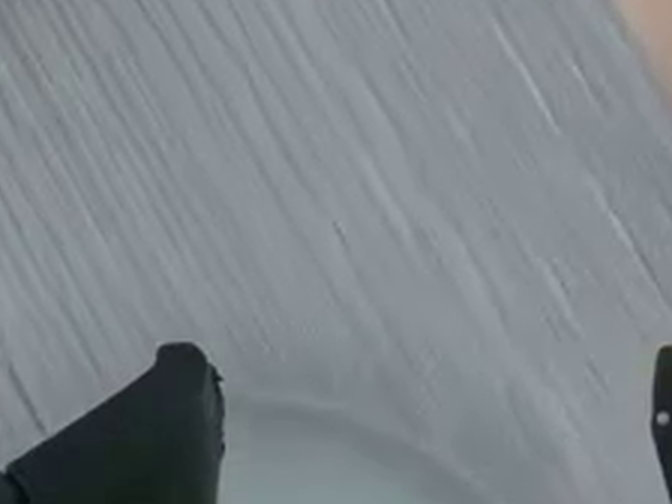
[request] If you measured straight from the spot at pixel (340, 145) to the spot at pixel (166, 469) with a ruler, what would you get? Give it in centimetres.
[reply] 21.7 centimeters
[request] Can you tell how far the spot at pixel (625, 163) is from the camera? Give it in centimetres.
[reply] 31.2 centimeters
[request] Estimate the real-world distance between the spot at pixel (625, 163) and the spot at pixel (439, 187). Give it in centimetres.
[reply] 6.4 centimeters
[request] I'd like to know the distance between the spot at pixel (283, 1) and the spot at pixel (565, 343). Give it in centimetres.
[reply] 13.6 centimeters
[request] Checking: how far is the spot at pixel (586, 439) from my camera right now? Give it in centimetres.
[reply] 29.2 centimeters
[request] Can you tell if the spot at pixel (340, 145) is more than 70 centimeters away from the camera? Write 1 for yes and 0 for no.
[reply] 0
